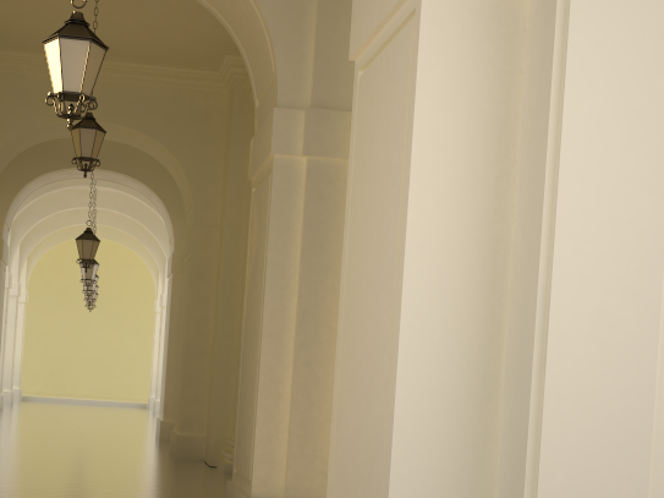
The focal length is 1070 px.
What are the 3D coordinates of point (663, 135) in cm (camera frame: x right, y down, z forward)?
(156, -52, 537)

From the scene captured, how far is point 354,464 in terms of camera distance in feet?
19.8

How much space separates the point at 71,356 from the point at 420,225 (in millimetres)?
39769

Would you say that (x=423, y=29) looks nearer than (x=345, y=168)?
Yes

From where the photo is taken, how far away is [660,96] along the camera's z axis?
212 inches

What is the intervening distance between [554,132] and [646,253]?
72cm

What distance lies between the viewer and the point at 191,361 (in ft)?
59.1

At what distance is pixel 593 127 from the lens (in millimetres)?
5295

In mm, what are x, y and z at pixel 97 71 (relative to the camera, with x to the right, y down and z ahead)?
(-1774, -1333, 8141)

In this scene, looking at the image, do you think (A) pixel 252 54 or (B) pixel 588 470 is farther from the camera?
(A) pixel 252 54

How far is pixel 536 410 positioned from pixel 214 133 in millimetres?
13984

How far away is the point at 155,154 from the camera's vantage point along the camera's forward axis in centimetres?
1934

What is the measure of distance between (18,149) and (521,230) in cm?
1498

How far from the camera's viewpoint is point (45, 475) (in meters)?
13.9

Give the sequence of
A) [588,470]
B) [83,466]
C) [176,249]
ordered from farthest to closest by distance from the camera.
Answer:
[176,249]
[83,466]
[588,470]

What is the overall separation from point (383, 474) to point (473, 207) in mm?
1425

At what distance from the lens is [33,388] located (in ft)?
141

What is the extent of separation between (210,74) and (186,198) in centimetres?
224

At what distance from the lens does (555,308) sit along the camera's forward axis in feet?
16.9

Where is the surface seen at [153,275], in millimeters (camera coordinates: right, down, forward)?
(-6551, 973, 39068)

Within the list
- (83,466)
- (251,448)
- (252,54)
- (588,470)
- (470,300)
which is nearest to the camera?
(588,470)

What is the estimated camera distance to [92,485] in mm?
13158
